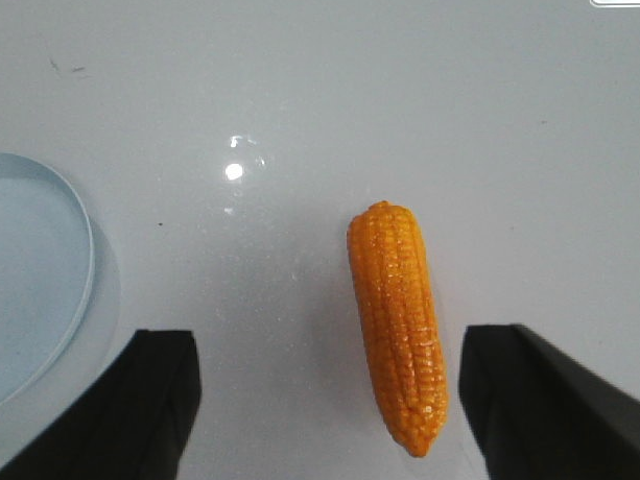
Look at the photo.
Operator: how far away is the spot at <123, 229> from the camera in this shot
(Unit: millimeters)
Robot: 349 mm
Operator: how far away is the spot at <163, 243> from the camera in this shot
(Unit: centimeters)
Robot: 34.2 cm
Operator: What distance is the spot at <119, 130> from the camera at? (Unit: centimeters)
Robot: 37.8 cm
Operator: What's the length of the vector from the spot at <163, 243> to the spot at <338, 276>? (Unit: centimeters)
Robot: 11.9 cm
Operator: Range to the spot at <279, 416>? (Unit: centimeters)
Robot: 29.8 cm
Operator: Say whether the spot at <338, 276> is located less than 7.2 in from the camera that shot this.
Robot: no
